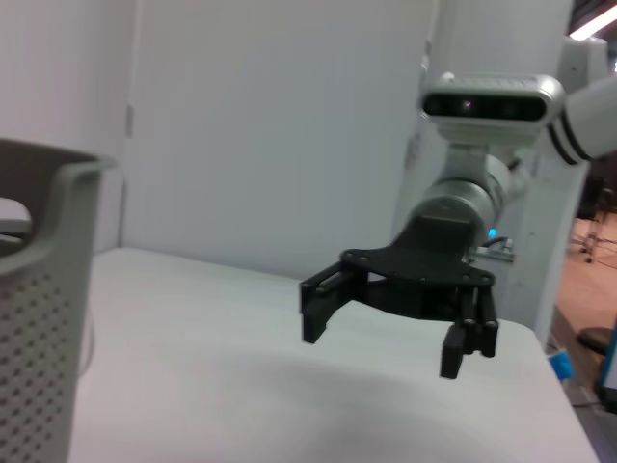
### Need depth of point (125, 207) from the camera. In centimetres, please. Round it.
86 cm.

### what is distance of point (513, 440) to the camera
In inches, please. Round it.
19 in.

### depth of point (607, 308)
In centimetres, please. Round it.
325 cm.

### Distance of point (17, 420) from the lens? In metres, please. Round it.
0.28 m.

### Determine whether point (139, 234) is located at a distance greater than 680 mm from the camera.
Yes.

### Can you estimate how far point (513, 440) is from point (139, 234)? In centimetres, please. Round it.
59 cm.

